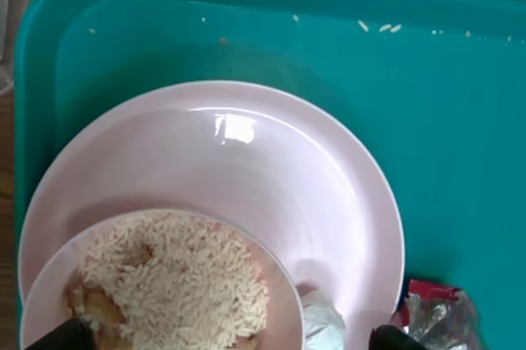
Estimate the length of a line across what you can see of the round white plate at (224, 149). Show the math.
Physical size ≈ 17.5 cm
Opposite edges: (52, 165), (402, 267)
Size in the image = √((402 − 52)² + (267 − 165)²) = 365 px
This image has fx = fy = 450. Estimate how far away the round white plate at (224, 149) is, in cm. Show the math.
Depth = focal length × physical size ÷ size in the image = 450 × 17.5 ÷ 365 = 21.6 cm
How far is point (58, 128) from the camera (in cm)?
21.4
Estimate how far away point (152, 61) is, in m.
0.213
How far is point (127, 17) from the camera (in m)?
0.207
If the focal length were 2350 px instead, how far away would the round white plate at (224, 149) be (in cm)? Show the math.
Depth = focal length × physical size ÷ size in the image = 2350 × 17.5 ÷ 365 = 112.7 cm
